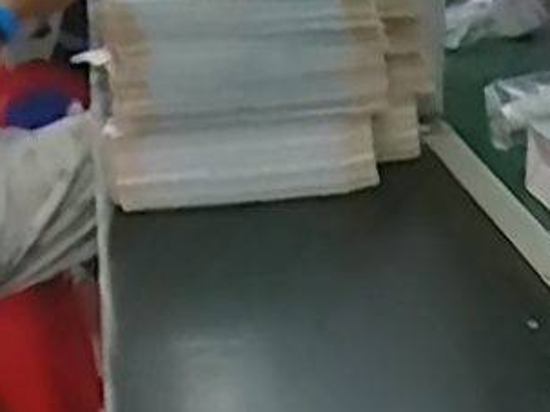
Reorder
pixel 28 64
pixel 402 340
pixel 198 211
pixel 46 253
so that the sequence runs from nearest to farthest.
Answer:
pixel 402 340, pixel 198 211, pixel 46 253, pixel 28 64

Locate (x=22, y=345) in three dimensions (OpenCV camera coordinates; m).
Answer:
(-0.363, 0.201, 1.584)

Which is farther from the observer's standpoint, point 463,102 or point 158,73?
point 463,102

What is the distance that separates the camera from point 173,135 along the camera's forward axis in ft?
2.742

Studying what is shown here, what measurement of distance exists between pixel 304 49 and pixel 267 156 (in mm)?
88

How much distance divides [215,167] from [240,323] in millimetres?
152

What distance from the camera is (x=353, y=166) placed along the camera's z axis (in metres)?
0.879

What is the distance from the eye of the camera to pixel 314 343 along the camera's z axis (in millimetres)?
768

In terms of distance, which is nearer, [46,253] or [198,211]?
[198,211]

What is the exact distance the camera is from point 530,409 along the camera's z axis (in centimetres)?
78.9

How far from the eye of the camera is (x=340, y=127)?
0.873m

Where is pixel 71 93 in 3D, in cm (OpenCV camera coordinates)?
(-27.4, -15.2, 150.0)

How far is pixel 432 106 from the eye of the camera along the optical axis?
3.158 ft

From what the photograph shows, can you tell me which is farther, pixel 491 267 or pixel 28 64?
pixel 28 64

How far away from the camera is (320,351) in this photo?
76.6 centimetres

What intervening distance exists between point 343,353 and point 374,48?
0.246m

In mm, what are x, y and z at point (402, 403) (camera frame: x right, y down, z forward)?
(91, 141, 780)

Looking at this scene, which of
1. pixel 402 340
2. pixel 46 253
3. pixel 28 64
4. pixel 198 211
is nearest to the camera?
pixel 402 340

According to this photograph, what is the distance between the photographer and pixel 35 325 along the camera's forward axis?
1.565 meters

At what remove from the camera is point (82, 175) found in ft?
4.140

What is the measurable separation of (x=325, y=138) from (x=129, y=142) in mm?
156

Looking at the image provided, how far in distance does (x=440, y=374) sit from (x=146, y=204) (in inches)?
10.14

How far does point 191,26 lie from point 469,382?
349 millimetres
